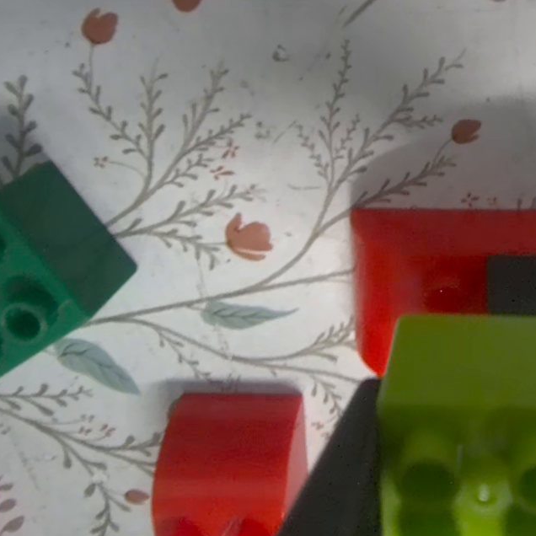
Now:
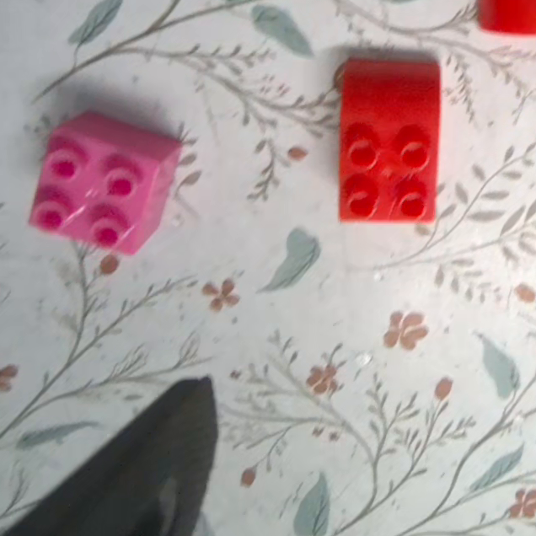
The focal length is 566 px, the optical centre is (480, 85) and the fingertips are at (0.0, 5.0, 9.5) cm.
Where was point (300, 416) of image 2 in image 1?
out of view
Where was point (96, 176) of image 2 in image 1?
out of view
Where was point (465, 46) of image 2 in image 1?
[334, 374]
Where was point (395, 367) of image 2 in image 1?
out of view
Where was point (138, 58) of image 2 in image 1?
out of view
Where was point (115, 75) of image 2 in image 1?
out of view
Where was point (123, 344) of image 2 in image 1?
out of view
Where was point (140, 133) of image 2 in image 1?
out of view
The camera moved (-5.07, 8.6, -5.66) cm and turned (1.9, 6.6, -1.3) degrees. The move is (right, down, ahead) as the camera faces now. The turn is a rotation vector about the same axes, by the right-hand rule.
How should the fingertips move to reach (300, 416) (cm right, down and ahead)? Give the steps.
Same point in image 1: out of view, so can't triangulate
Depth by eye ≈ 21.7 cm
Right of the camera ≈ -6.9 cm
Down from the camera ≈ 11.9 cm
Offset = (right, down, depth) − fingertips = (-6.9, 11.9, 21.7) − (0.0, 5.0, 9.5) = (-6.9, 6.9, 12.2) cm
Between the fingers? no
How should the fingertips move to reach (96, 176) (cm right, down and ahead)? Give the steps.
Same point in image 1: out of view, so can't triangulate
Depth by eye ≈ 17.0 cm
Right of the camera = (x − centre x) × depth ÷ focal length = (96 − 480) × 17.0 ÷ 566 = -11.5 cm
Down from the camera = (y − centre y) × depth ÷ focal length = (176 − 85) × 17.0 ÷ 566 = 2.7 cm
Offset = (right, down, depth) − fingertips = (-11.5, 2.7, 17.0) − (0.0, 5.0, 9.5) = (-11.5, -2.3, 7.5) cm
Between the fingers? no
